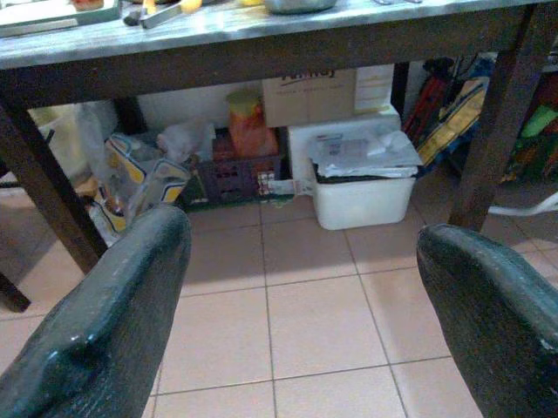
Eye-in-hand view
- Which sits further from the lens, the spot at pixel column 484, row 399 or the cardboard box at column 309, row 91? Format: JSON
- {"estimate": "cardboard box at column 309, row 91"}
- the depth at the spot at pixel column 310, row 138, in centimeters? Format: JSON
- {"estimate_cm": 117.5}
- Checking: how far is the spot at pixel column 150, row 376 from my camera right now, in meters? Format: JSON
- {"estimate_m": 0.075}
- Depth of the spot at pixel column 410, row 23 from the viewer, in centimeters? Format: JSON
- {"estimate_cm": 59.2}
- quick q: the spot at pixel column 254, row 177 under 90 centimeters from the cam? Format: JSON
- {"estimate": false}
